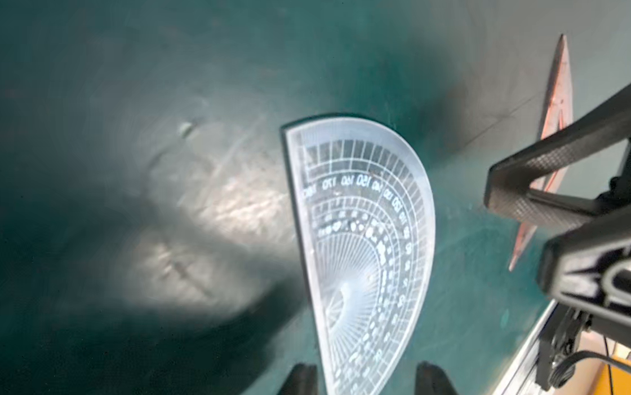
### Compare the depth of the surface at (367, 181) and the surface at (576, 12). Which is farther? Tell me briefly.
Farther: the surface at (576, 12)

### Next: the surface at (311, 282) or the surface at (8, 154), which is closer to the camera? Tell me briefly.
Closer: the surface at (8, 154)

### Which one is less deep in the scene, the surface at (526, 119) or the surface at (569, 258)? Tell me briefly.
The closer one is the surface at (569, 258).

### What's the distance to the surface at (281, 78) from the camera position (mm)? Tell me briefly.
About 84 mm.

